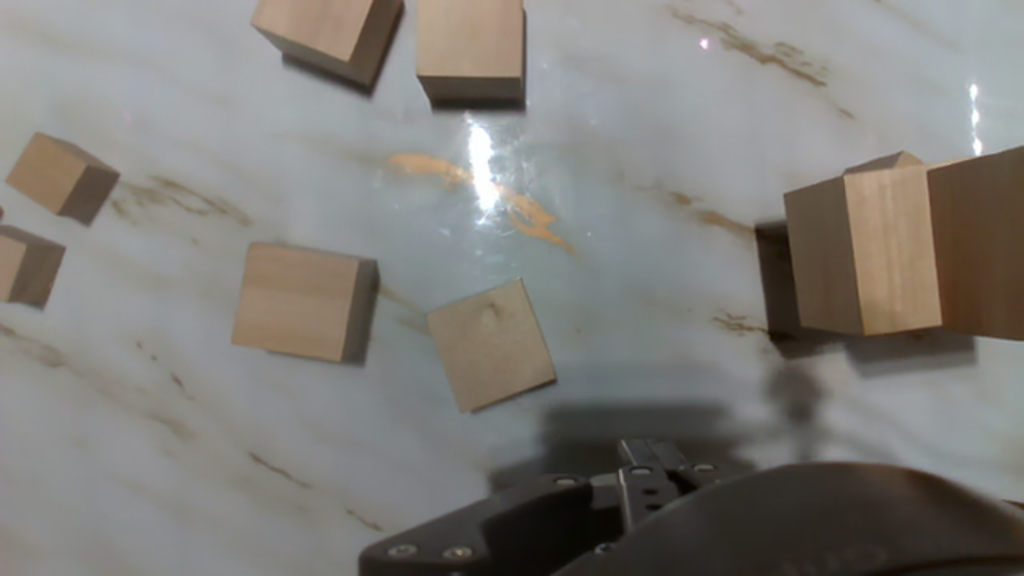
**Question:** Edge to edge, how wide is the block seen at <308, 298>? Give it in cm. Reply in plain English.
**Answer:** Edge to edge, the block seen at <308, 298> spans 6.3 cm.

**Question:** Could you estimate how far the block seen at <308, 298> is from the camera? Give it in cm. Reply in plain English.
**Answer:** Looking through the camera, the block seen at <308, 298> is about 33.4 cm away.

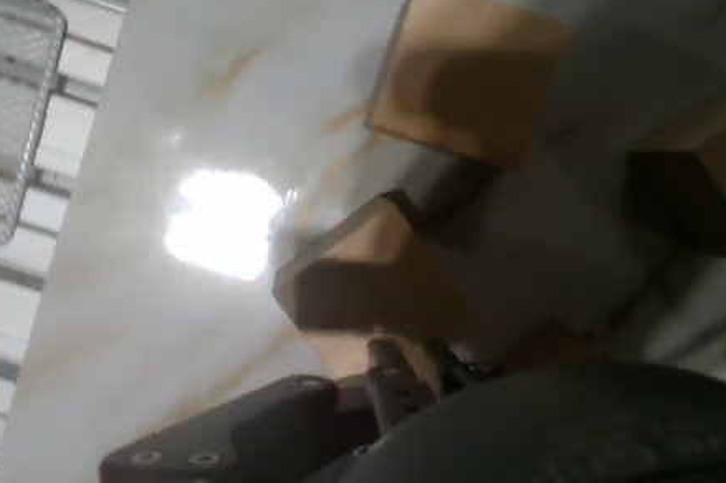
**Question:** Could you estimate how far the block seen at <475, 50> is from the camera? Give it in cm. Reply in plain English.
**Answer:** Looking through the camera, the block seen at <475, 50> is about 28.6 cm away.

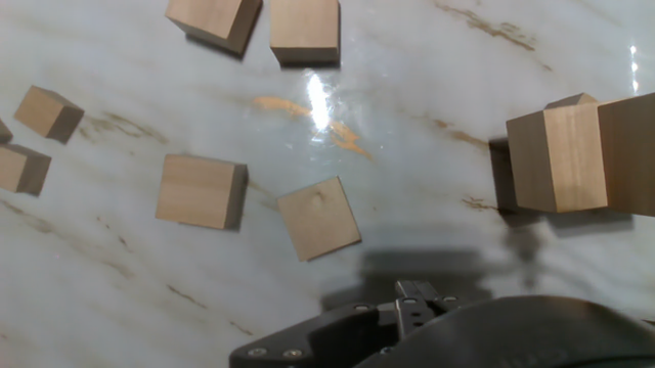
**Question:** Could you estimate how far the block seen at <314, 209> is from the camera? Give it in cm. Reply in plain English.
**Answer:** Looking through the camera, the block seen at <314, 209> is about 33.7 cm away.

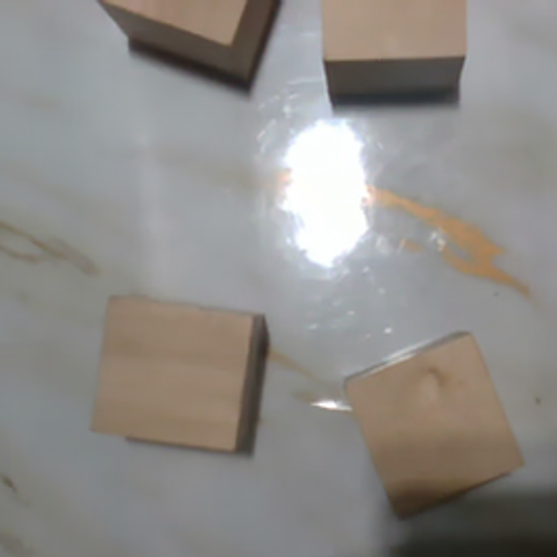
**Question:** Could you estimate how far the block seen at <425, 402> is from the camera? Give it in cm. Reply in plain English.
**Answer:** Looking through the camera, the block seen at <425, 402> is about 32.7 cm away.

